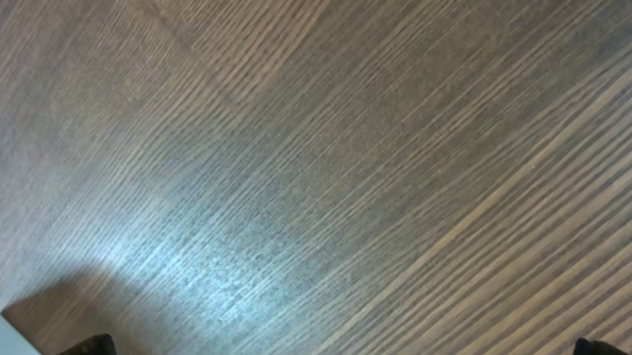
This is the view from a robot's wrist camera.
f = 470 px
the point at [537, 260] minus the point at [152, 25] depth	-4.6 cm
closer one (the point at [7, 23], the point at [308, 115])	the point at [308, 115]
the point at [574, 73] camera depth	20.2 cm
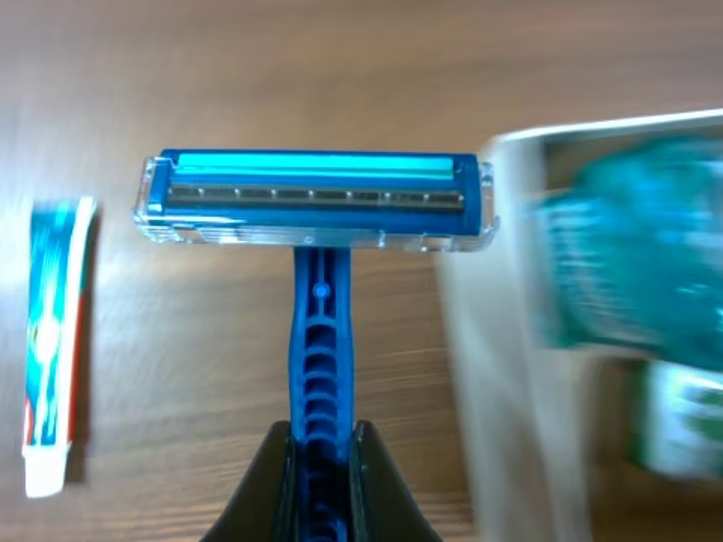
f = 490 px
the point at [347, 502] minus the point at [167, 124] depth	-18.1 cm
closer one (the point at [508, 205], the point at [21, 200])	the point at [508, 205]
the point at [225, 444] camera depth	25.2 cm
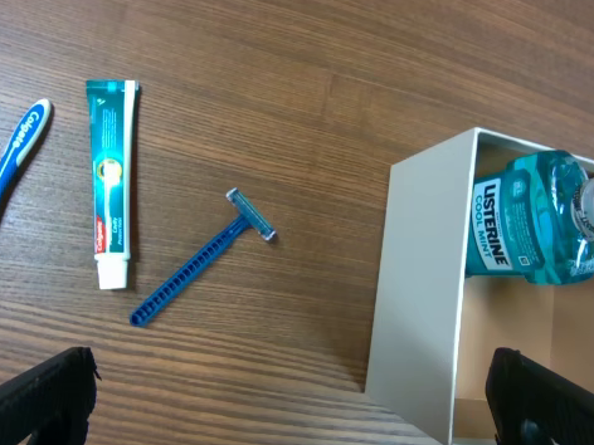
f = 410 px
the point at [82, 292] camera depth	26.5 cm
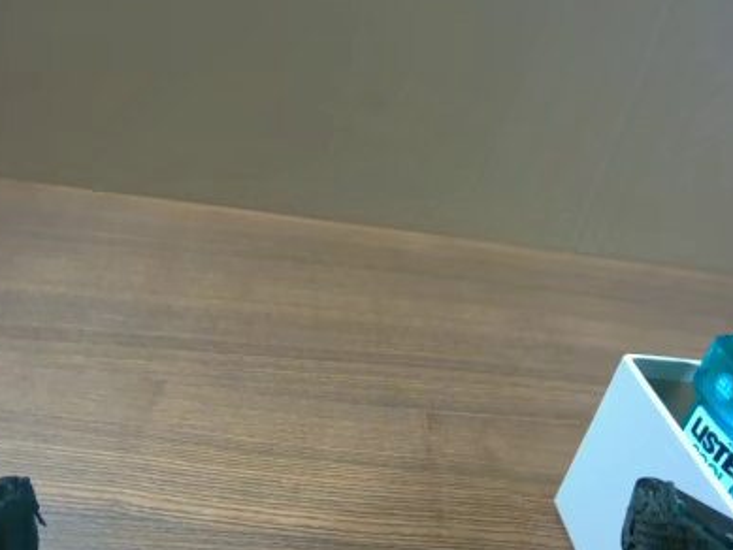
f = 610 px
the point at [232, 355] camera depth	40.2 cm
